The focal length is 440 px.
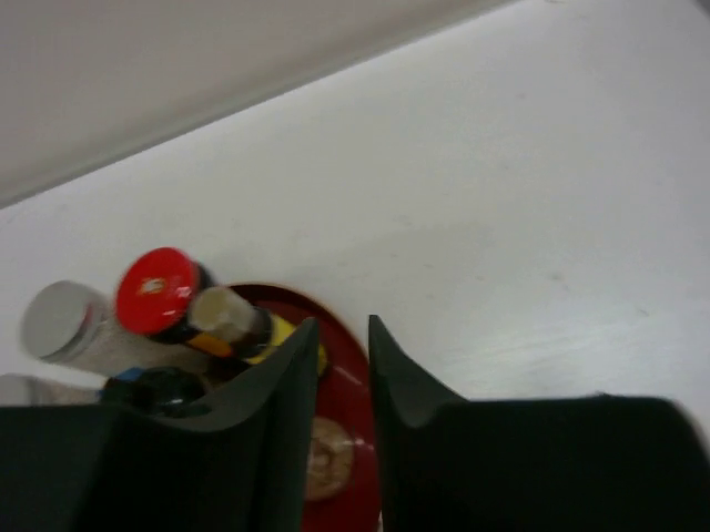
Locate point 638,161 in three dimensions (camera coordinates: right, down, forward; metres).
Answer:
(0.248, -0.096, 0.380)

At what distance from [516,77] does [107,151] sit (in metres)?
0.565

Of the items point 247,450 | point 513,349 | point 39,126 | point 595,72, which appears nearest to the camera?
point 247,450

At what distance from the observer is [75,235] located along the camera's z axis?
22.56 inches

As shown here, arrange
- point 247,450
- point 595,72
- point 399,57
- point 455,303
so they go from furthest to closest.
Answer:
1. point 399,57
2. point 595,72
3. point 455,303
4. point 247,450

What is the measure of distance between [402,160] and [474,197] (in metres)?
0.091

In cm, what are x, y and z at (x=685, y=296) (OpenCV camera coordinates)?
(24.7, 2.0, 32.5)

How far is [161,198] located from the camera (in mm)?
550

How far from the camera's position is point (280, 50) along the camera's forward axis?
54.2cm

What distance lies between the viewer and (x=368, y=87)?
52.0 centimetres

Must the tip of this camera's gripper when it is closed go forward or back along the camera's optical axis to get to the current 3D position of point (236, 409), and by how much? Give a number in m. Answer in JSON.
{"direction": "back", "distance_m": 0.074}

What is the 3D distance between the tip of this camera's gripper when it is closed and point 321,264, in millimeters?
290

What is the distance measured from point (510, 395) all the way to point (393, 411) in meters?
0.294

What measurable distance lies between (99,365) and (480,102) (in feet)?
1.411

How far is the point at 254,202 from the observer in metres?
0.498

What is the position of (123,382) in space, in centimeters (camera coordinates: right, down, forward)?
(-16.5, 8.0, 30.7)

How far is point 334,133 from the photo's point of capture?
505mm

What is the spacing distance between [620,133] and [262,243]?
0.365m

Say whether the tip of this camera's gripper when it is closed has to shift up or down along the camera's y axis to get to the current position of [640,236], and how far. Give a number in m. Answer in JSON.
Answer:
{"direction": "up", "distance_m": 0.046}

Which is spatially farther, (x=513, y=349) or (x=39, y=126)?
(x=39, y=126)

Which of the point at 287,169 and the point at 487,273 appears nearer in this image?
the point at 487,273

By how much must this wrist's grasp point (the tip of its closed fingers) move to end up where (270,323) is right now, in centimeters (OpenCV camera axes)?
(-5.5, 1.7, 15.3)

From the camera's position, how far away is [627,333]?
12.87 inches

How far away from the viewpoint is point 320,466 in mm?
340

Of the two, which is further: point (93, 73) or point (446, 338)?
point (93, 73)

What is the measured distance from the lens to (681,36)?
16.53 inches

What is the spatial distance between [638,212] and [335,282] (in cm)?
27.0
